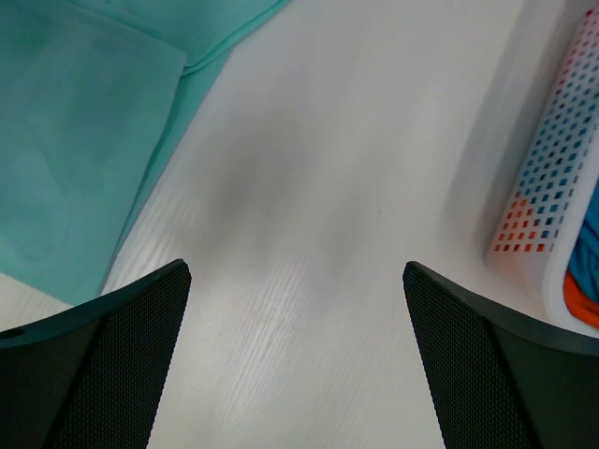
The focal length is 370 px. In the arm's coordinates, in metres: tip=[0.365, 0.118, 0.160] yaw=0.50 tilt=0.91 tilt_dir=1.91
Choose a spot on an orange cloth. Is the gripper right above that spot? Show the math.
Orange cloth: pixel (583, 309)
Where the gripper would land: (259, 249)
Offset right in the image ≈ 0.242 m
Offset up in the image ≈ -0.043 m
Image right, in the arm's axes = (cos(yaw), sin(yaw)) = (cos(0.50), sin(0.50)) = (0.878, 0.479)
Image up, in the arm's axes = (-sin(yaw), cos(yaw)) = (-0.479, 0.878)
Move = offset right × image right + offset up × image up = 0.242 × (0.878, 0.479) + (-0.043) × (-0.479, 0.878) = (0.233, 0.078) m
Target = tip + move = (0.365, 0.118) + (0.233, 0.078) = (0.598, 0.196) m
Length of the move = √(0.233² + 0.078²) = 0.246 m
Lined up (within 0.02 m)? 0.246 ≥ 0.02, so no
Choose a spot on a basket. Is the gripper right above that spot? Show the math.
Basket: pixel (531, 247)
Where the gripper would land: (259, 249)
Offset right in the image ≈ 0.196 m
Offset up in the image ≈ 0.005 m
Image right, in the arm's axes = (cos(yaw), sin(yaw)) = (cos(0.50), sin(0.50)) = (0.878, 0.479)
Image up, in the arm's axes = (-sin(yaw), cos(yaw)) = (-0.479, 0.878)
Move = offset right × image right + offset up × image up = 0.196 × (0.878, 0.479) + 0.005 × (-0.479, 0.878) = (0.170, 0.098) m
Target = tip + move = (0.365, 0.118) + (0.170, 0.098) = (0.535, 0.216) m
Length of the move = √(0.170² + 0.098²) = 0.196 m
Lined up (within 0.02 m)? 0.196 ≥ 0.02, so no
